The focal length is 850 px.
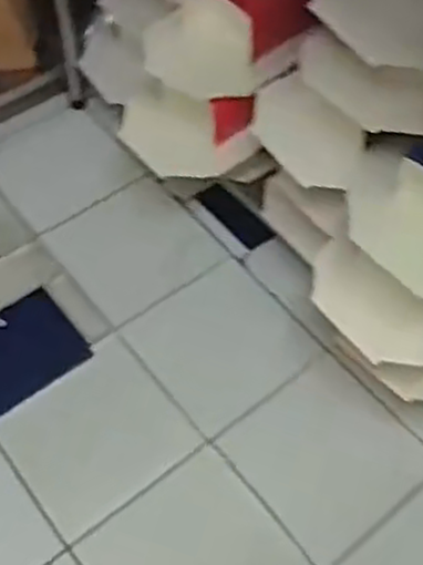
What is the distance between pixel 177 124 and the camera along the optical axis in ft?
5.786

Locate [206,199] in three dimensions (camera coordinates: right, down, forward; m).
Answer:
(-0.011, -0.191, 1.929)

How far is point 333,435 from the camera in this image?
5.368ft

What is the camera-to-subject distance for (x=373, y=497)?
156.7 cm

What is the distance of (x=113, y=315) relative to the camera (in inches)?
68.44

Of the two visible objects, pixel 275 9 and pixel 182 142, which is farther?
pixel 182 142

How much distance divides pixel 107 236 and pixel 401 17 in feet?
2.688

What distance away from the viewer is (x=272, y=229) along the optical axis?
5.917ft

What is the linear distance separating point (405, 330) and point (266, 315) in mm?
355

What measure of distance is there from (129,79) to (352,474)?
1.080 meters

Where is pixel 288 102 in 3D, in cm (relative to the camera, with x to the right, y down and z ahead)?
(14.4, -33.6, 155.5)

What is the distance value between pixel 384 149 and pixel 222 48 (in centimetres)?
41.2

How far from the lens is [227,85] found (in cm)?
167.9

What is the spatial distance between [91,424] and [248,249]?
50.7 centimetres

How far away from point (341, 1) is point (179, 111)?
483 millimetres

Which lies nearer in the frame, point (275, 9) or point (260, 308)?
point (275, 9)

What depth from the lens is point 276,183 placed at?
1.755 meters

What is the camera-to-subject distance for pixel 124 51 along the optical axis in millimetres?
2038

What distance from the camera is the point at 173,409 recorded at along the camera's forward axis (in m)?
1.661

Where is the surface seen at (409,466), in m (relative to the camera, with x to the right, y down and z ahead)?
(0.364, 0.335, 1.594)
